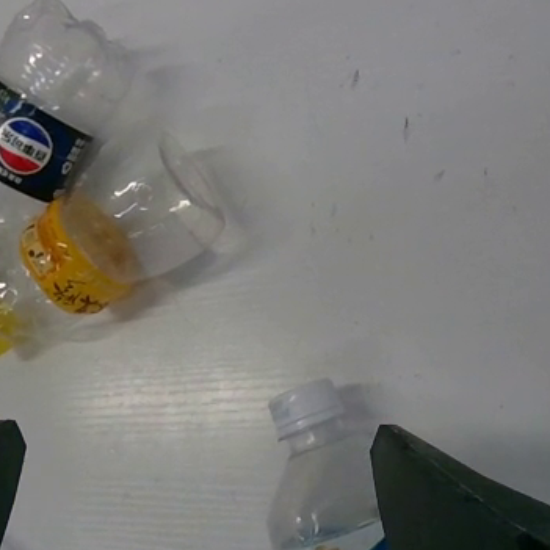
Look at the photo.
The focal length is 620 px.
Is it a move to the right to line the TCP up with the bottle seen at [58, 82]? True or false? False
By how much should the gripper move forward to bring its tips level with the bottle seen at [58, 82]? 203 millimeters
